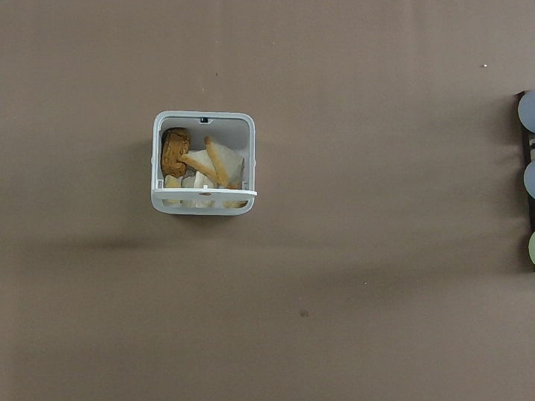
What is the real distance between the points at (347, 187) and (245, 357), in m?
0.334
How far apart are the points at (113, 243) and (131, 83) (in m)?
0.278
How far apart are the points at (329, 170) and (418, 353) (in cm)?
33.4
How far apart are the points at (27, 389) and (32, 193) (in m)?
0.317
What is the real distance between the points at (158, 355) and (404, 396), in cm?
40.7
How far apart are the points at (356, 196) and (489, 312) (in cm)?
29.1
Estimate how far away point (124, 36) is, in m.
0.915
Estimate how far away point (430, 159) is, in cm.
88.7
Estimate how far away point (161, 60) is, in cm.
91.0
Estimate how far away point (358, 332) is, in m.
0.850
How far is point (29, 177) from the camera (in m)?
0.879
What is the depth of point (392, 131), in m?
0.892
